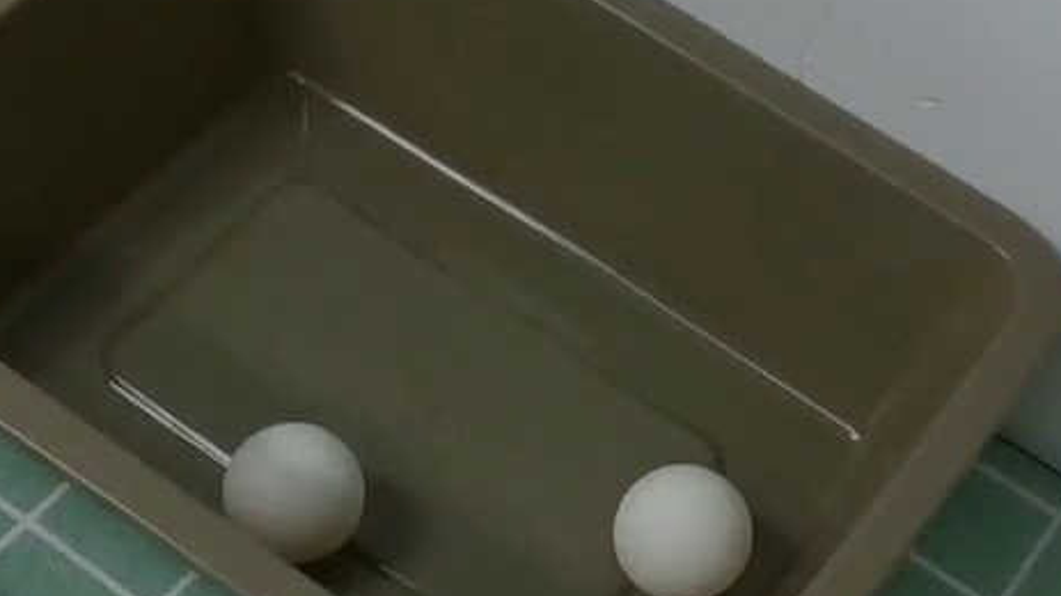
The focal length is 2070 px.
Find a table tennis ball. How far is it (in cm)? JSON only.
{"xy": [681, 514], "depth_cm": 58.4}
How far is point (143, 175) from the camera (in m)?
0.667
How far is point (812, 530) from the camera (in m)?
0.628
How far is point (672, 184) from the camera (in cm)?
63.7
